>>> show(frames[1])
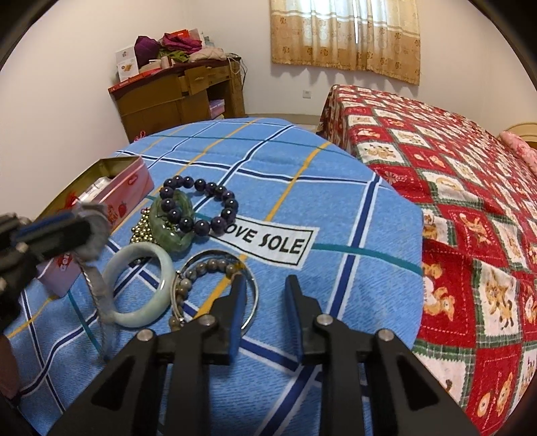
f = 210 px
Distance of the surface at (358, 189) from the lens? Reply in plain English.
15.8 centimeters or so.

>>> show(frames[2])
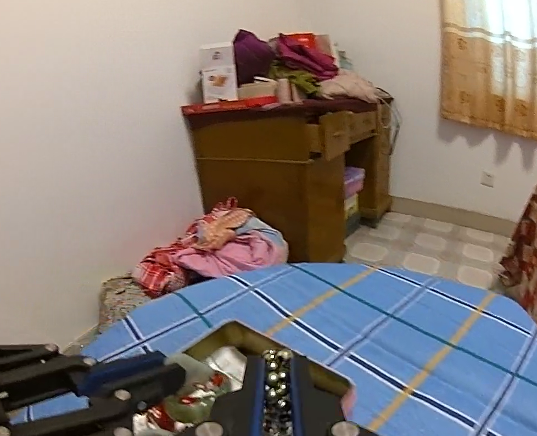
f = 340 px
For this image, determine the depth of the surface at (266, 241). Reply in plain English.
Around 128.3 centimeters.

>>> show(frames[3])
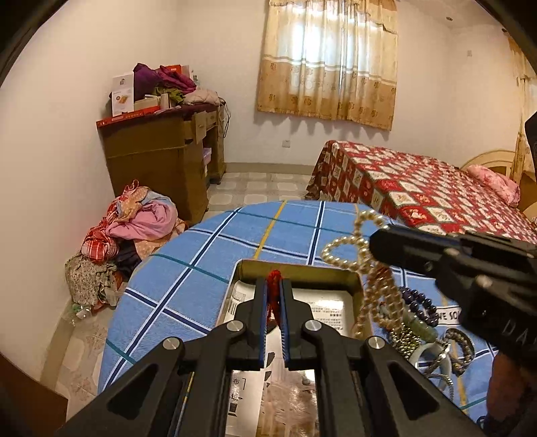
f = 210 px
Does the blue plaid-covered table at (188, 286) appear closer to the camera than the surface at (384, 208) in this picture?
Yes

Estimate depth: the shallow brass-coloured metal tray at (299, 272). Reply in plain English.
24.2 centimeters from the camera.

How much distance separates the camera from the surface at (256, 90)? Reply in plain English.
The surface at (256, 90) sits about 170.5 centimeters away.

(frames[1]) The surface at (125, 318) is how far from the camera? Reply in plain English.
About 11.2 centimeters from the camera.

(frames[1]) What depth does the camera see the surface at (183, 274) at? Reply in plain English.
Close to 14.2 centimeters.

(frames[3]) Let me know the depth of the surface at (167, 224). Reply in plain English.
Around 98.7 centimeters.

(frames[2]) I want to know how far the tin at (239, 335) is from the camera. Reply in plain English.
31.7 centimeters, roughly.

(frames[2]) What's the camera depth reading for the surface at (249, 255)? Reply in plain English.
That's 124.6 centimeters.

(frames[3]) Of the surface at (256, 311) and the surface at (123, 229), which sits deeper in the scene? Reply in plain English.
The surface at (123, 229).

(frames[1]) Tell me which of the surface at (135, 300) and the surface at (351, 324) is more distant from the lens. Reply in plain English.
The surface at (135, 300) is further.

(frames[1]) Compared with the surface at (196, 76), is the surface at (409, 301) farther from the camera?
No

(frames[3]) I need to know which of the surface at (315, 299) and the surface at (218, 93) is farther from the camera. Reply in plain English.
Probably the surface at (218, 93).

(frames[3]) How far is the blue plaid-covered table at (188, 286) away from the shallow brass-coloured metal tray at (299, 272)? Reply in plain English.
Just about 14.1 centimeters.

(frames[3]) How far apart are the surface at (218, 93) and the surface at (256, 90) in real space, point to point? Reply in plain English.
They're about 38.2 centimeters apart.

